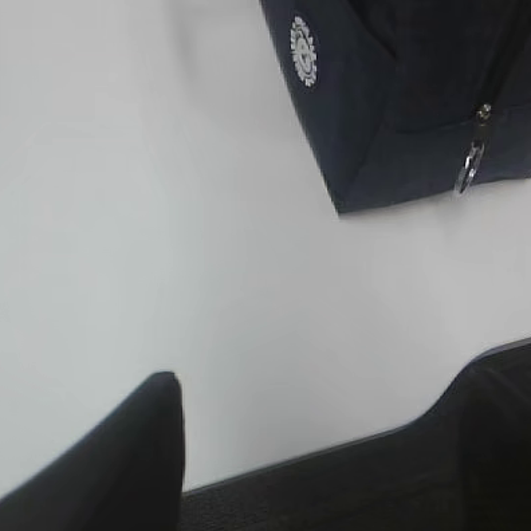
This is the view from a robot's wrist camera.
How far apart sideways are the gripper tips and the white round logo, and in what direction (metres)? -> left by 0.006 meters
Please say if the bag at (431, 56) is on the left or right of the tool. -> right
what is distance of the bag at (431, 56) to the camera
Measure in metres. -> 0.250 meters
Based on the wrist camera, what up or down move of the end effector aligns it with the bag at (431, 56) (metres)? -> up by 0.049 meters
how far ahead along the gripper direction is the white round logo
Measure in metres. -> 0.243 meters
